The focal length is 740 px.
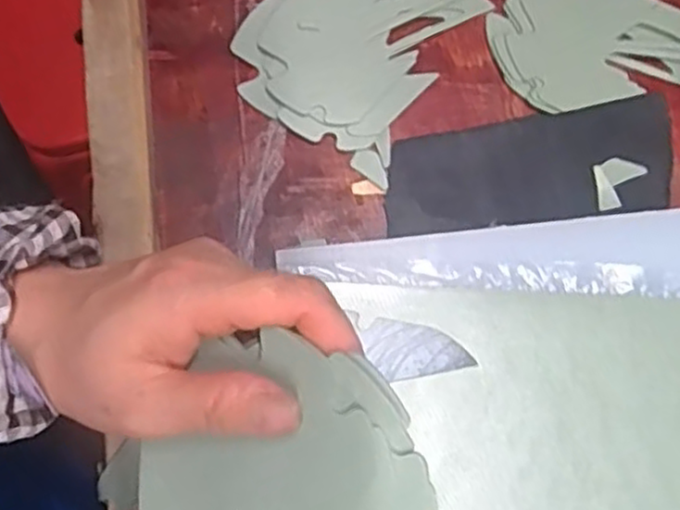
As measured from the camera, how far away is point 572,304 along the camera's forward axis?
1.274 feet

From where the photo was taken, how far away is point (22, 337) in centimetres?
25.1

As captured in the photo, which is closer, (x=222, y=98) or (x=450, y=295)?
(x=450, y=295)

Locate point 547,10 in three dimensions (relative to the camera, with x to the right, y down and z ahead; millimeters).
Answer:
(126, -148, 452)

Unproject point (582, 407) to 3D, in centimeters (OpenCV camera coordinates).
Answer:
(12.5, 7.9, 37.8)

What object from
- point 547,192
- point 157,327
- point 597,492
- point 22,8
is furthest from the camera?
point 22,8

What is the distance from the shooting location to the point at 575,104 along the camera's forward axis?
44.6cm

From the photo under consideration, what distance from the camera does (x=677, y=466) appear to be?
37.0cm

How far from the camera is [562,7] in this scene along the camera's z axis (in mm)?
451

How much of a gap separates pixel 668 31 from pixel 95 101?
1.122 feet

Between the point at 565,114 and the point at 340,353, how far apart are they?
277 mm

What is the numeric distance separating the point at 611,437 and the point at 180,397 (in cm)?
24.4

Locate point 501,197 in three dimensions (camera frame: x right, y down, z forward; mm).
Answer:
(97, -34, 443)

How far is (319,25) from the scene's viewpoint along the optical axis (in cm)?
44.1

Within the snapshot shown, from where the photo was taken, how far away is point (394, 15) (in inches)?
17.64

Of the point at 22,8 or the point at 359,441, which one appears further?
the point at 22,8

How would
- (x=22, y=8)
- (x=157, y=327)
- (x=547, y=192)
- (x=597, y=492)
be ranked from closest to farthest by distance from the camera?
(x=157, y=327)
(x=597, y=492)
(x=547, y=192)
(x=22, y=8)

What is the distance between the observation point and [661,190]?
444mm

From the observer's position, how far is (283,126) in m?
0.441

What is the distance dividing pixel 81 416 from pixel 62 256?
7.3cm

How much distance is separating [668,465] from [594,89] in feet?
0.722

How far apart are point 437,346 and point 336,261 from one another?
6.9cm

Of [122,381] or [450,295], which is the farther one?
[450,295]
